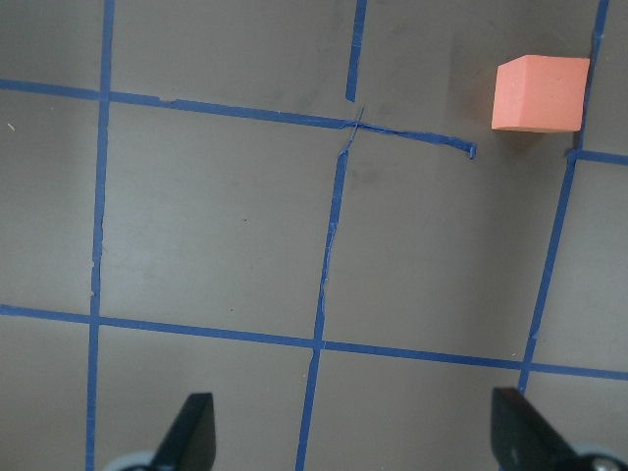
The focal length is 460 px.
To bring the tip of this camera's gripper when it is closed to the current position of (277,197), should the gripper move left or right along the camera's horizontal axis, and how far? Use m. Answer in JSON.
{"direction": "left", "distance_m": 0.052}

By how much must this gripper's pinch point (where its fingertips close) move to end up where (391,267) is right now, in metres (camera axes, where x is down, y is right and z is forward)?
(-0.025, 0.070, 0.335)

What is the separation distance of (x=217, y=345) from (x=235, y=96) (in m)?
0.27

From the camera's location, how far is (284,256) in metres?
0.49

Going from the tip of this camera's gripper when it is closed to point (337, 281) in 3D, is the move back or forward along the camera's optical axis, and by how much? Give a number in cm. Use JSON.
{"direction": "forward", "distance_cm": 33.7}

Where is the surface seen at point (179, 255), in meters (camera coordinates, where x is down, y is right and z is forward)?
(0.020, -0.146, 0.490)

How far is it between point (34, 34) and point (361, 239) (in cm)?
38.6

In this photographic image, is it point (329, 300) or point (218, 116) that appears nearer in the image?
point (218, 116)

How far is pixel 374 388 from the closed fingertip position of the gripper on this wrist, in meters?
0.38

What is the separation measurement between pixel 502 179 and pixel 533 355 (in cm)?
20.6

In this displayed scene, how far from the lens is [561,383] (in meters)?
0.52

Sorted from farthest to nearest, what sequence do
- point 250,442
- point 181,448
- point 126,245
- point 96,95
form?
point 250,442 → point 126,245 → point 96,95 → point 181,448

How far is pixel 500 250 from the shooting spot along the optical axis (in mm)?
493

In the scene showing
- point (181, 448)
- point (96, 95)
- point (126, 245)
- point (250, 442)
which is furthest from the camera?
point (250, 442)

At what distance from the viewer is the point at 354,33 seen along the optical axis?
44.9 centimetres

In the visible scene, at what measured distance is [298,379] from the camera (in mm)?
519

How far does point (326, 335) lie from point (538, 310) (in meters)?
0.24

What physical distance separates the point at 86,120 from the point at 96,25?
0.304 ft

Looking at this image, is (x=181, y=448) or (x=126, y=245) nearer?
(x=181, y=448)

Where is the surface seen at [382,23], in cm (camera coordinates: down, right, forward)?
(-21.1, 6.6, 44.8)

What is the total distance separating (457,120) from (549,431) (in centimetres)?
39.8

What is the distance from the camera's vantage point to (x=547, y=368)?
0.52 m

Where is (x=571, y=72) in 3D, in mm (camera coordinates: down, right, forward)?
(-146, 227, 402)

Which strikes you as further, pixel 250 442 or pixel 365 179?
pixel 250 442

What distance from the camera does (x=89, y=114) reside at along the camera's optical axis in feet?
1.51

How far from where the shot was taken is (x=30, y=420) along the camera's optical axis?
525 millimetres

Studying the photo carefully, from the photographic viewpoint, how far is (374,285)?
0.50 meters
